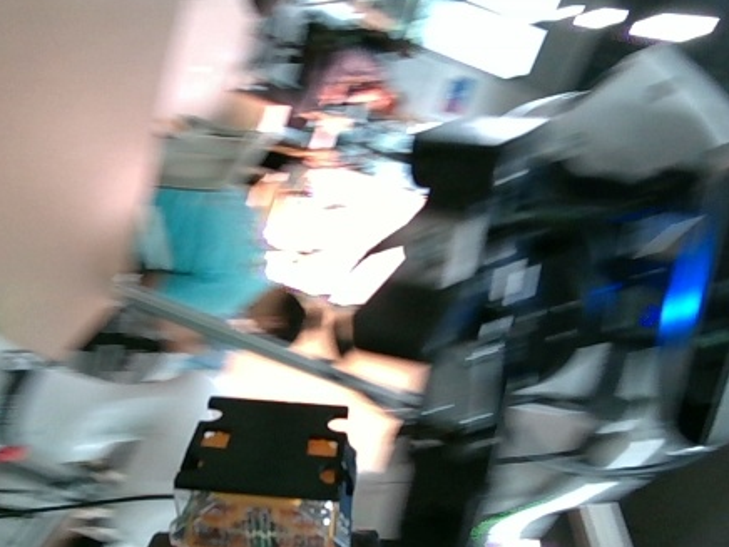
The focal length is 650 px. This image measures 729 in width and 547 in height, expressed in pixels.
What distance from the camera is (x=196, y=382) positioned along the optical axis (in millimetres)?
873

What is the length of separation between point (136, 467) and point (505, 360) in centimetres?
58.8

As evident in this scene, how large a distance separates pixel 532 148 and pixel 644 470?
20.1 cm

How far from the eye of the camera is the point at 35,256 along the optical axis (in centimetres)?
100.3

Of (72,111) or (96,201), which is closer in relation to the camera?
(72,111)

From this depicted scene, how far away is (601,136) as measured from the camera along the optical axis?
336 millimetres

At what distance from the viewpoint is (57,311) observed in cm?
115.2

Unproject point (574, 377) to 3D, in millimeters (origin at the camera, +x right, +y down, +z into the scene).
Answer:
(116, 58, 370)

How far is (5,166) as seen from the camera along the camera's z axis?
836 millimetres

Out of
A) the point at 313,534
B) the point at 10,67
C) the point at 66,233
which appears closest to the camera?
the point at 313,534

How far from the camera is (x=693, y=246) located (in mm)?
337

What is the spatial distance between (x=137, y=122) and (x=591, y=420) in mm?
1109

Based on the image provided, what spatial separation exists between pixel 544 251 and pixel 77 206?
964mm

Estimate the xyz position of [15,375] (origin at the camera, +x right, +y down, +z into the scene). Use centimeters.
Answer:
(-45.7, 13.3, 80.3)

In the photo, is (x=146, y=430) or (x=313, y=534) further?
(x=146, y=430)

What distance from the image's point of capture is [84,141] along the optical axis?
1.043m

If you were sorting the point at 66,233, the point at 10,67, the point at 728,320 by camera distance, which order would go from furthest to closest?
the point at 66,233, the point at 10,67, the point at 728,320

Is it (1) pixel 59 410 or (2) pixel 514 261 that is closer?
(2) pixel 514 261

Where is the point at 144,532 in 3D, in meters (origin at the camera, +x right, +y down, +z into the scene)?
(-0.258, 0.305, 0.721)

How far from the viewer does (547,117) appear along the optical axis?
0.344 m

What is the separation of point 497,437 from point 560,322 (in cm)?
7.6

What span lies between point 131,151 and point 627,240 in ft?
3.640

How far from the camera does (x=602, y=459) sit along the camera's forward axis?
375 mm
